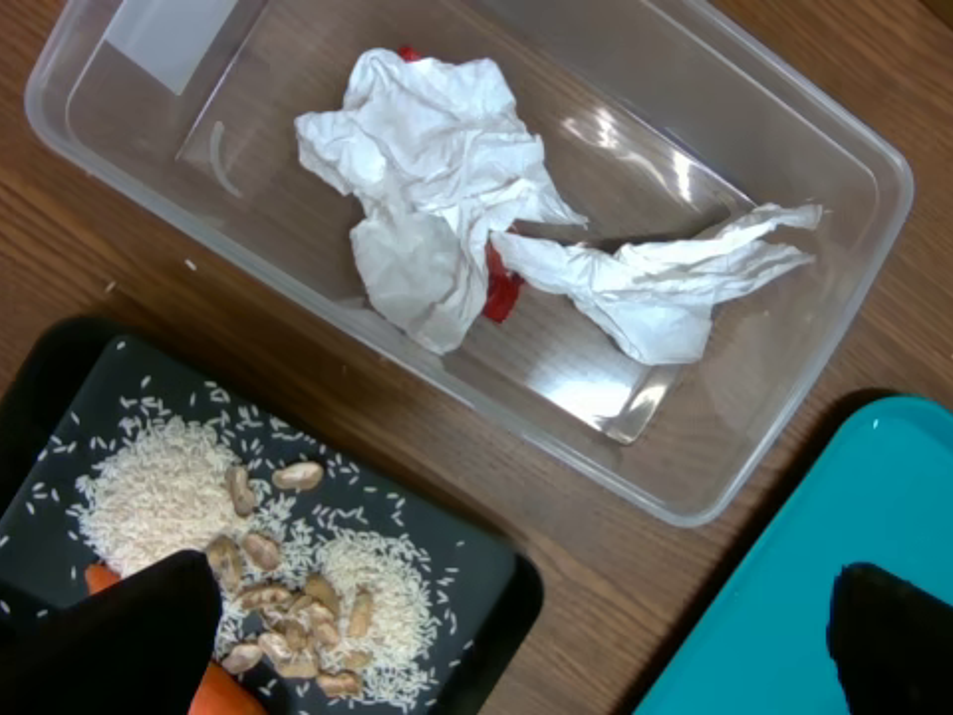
Input: How much more must the gripper move forward for its fingers to be level with the black tray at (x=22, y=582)? Answer in millimeters.
Output: 174 mm
Input: Is the black tray leftward or rightward of the gripper?
Output: left
